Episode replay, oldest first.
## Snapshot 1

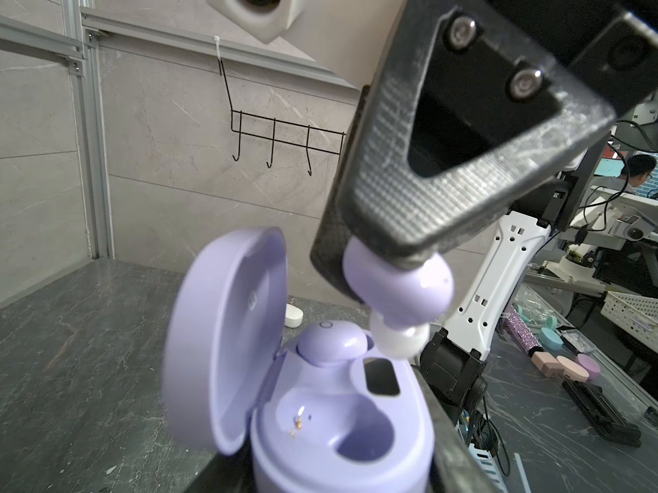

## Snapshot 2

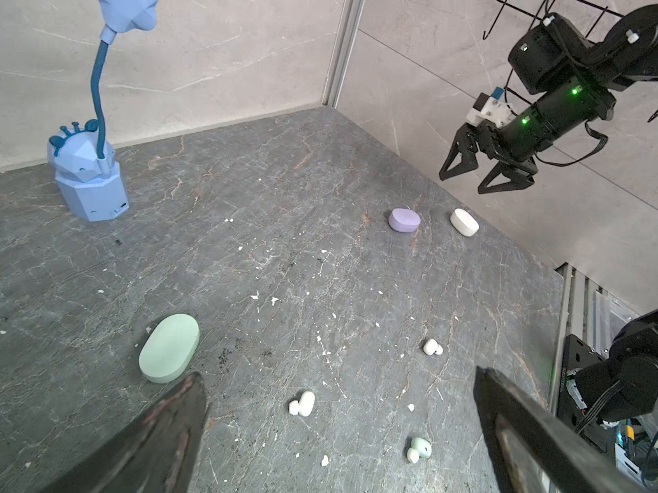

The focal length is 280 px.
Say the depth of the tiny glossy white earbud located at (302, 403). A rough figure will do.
289 millimetres.
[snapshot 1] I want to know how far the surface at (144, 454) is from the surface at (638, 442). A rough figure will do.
771 millimetres.
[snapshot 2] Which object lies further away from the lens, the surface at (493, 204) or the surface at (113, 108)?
The surface at (493, 204).
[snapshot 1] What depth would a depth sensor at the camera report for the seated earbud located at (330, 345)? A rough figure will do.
81 millimetres.
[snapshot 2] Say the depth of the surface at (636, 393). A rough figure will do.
314 millimetres.
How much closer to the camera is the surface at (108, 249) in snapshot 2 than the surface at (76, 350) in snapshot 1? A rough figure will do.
115 millimetres.
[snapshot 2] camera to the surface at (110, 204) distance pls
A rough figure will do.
363 millimetres.
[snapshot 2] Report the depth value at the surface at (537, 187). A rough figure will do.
578 millimetres.
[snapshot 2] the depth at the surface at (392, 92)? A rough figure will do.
700 millimetres.
